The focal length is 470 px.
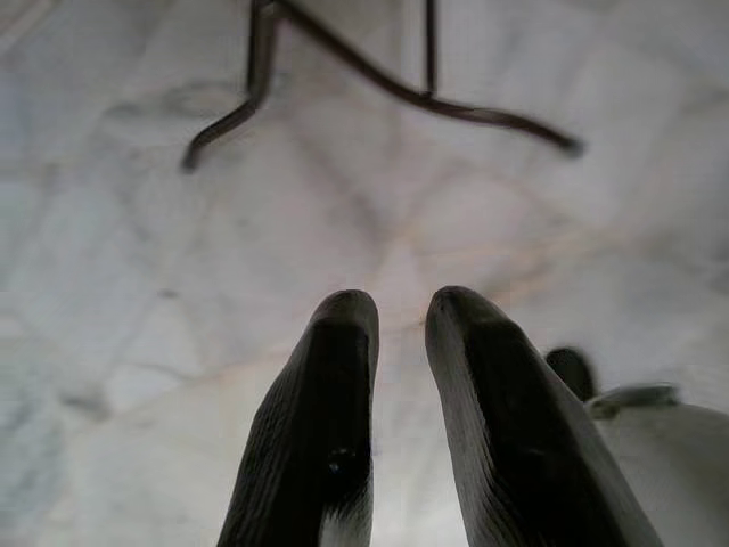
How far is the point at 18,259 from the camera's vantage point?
2.936 feet

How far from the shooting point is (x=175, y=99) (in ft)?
2.828

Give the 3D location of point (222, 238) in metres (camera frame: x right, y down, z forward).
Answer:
(-0.254, -0.060, 0.812)

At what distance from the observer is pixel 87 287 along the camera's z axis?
851 mm

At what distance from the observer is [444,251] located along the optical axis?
2.289 ft

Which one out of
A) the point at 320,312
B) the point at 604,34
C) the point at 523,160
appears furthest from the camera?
the point at 604,34

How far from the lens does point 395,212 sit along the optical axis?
2.447 ft

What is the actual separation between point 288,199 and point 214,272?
0.181 meters

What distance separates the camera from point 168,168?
0.847 metres

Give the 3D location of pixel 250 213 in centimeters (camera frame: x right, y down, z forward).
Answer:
(-20.6, -10.4, 81.0)

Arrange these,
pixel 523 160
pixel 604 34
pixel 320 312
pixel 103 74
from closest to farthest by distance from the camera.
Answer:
pixel 320 312, pixel 523 160, pixel 604 34, pixel 103 74

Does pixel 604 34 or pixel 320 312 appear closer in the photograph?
pixel 320 312

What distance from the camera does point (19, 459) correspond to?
0.838 meters

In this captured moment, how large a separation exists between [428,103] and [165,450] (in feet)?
2.284

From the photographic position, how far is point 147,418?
797mm

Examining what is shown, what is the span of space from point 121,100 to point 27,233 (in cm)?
31.5

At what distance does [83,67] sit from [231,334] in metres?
0.636

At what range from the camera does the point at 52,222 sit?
888 mm

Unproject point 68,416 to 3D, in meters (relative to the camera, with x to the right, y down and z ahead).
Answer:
(-0.536, 0.257, 0.828)

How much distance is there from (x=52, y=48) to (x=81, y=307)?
1.818 ft

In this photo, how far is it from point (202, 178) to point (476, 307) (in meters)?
0.832

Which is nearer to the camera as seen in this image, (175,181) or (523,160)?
(523,160)

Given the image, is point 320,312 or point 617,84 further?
point 617,84
